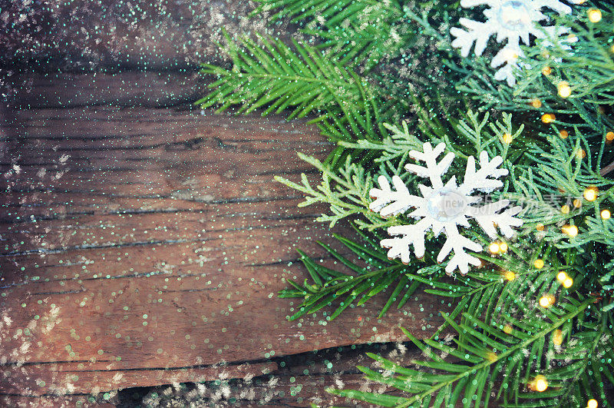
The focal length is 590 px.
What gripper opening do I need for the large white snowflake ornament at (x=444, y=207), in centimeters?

5 centimeters or so.

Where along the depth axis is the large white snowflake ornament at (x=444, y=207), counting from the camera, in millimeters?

208 millimeters or so.

